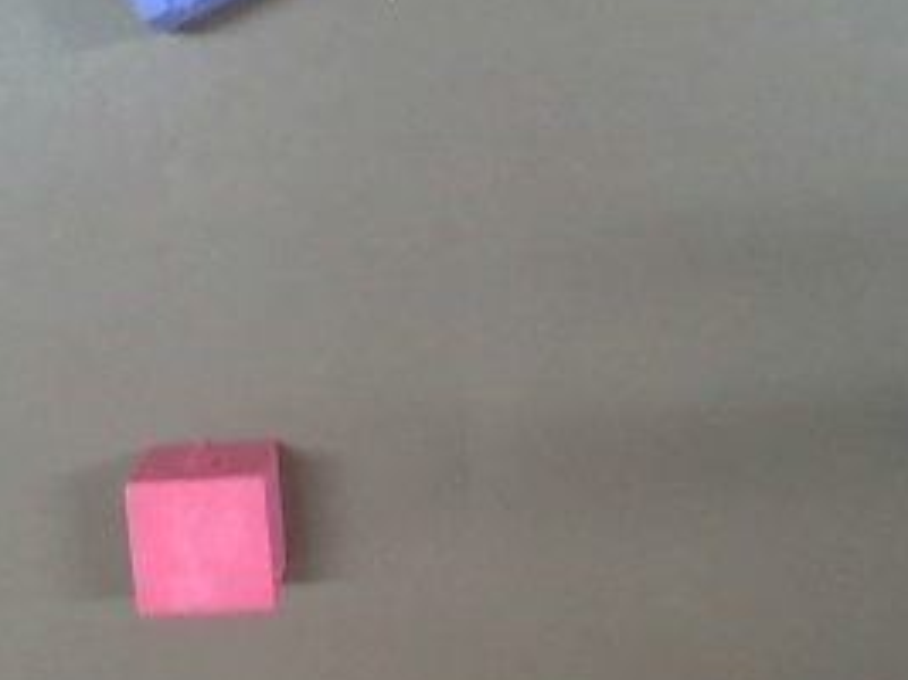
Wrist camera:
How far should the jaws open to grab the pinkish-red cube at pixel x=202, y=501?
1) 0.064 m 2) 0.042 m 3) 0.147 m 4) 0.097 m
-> 1)
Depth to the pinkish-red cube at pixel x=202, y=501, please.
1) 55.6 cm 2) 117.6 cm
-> 1)
